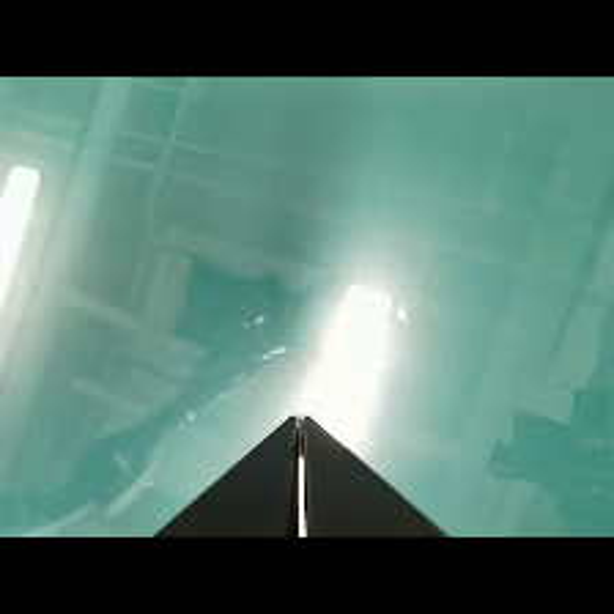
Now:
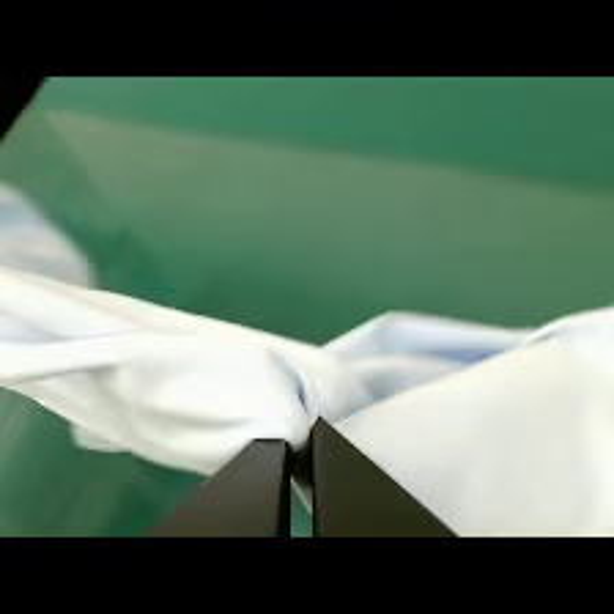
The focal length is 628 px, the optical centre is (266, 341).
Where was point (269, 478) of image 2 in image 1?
on the gripper
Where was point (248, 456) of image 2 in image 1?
on the gripper
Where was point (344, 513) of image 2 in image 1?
on the gripper
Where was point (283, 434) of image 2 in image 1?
moved
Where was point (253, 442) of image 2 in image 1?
moved
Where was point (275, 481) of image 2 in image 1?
on the gripper
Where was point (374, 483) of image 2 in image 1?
on the gripper
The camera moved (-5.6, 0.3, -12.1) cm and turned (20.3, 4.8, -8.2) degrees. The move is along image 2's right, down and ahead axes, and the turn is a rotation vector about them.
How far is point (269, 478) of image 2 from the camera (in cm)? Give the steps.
Match in image 1: it moves with the camera, so can't triangulate
Depth ≈ 12.8 cm
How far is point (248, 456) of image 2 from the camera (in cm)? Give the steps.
Match in image 1: it moves with the camera, so can't triangulate
Depth ≈ 13.9 cm
